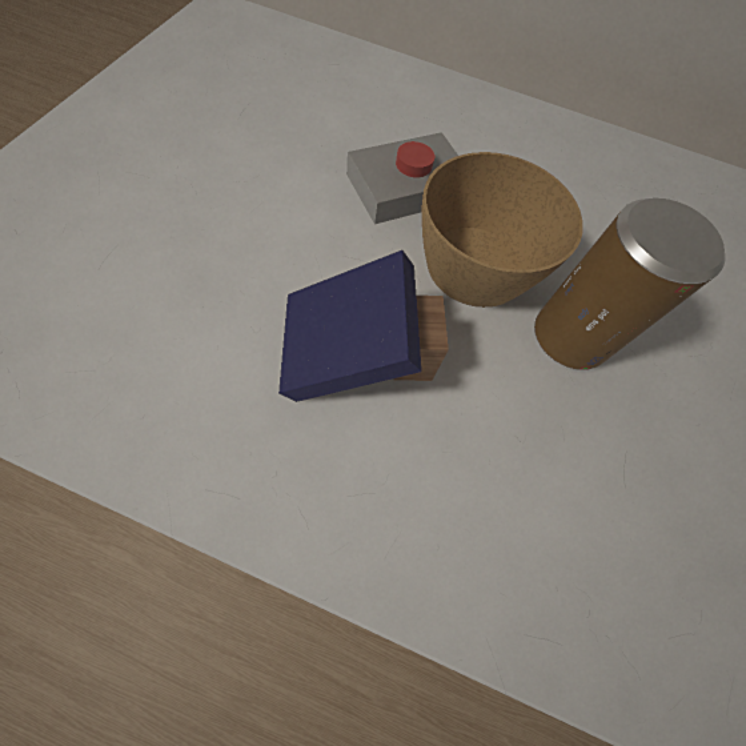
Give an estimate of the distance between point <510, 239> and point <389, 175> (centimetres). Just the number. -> 12.7
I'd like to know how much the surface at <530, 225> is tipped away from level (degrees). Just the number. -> 74
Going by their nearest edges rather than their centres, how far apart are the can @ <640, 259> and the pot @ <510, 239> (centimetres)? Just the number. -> 0.8
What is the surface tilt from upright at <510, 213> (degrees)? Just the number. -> 17
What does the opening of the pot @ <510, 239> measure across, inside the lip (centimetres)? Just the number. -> 12.0
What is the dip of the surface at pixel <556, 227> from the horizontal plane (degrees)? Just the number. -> 77
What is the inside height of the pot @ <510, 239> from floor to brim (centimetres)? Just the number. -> 6.5
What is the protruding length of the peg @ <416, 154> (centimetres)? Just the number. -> 1.1
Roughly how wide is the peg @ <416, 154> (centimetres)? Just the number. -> 3.5
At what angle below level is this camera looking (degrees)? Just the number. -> 64
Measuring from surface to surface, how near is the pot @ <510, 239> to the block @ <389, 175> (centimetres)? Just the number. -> 2.1
